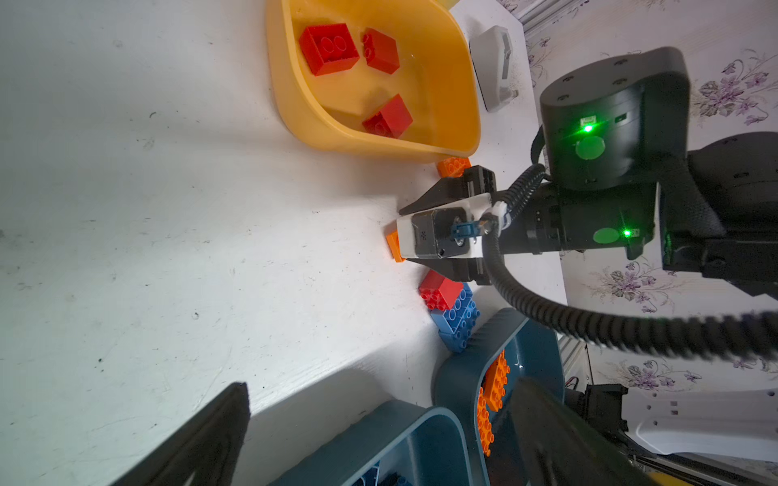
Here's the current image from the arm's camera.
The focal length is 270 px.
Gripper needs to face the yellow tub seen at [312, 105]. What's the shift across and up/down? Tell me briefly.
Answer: Shift 0.047 meters to the left and 0.081 meters up.
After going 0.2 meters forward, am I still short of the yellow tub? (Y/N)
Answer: N
